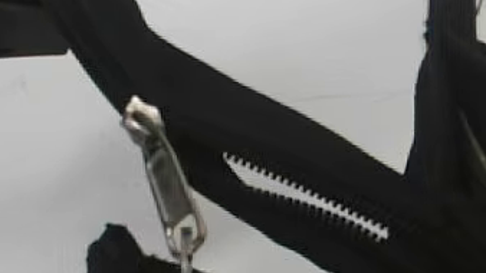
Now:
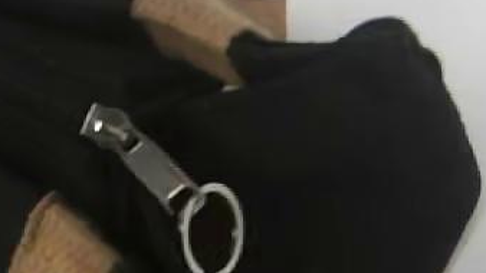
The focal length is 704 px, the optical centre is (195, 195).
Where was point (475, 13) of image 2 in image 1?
out of view
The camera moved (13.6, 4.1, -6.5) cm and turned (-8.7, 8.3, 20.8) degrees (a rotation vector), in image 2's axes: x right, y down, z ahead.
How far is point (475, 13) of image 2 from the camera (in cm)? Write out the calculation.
Match in image 1: out of view, so can't triangulate
Depth ≈ 32.0 cm
